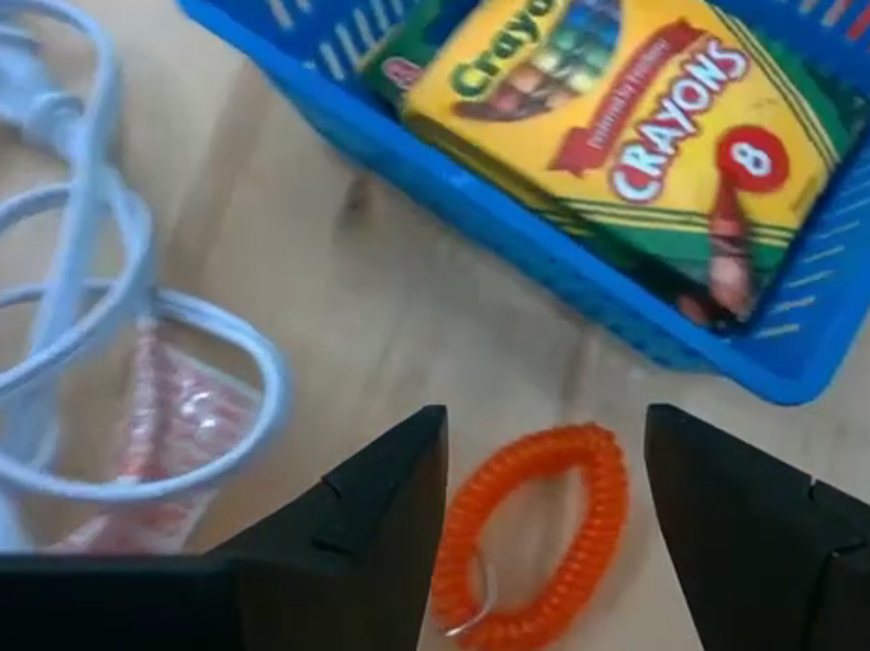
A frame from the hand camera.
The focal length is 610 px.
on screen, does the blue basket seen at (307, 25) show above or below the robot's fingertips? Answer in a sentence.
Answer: The blue basket seen at (307, 25) appears above the robot's fingertips in the picture.
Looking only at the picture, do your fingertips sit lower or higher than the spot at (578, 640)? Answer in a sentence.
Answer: The fingertips are higher in the picture.
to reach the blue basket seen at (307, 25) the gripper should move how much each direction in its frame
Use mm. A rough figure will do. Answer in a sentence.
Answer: It's 57 millimetres left, 74 millimetres up and 69 millimetres forward.
